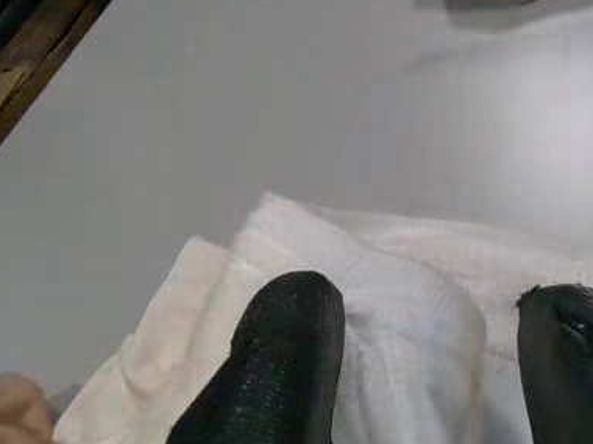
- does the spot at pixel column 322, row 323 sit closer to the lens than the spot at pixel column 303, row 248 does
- Yes
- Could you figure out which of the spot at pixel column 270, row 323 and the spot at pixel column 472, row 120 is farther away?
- The spot at pixel column 472, row 120
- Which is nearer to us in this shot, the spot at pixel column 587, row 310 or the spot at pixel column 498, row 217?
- The spot at pixel column 587, row 310
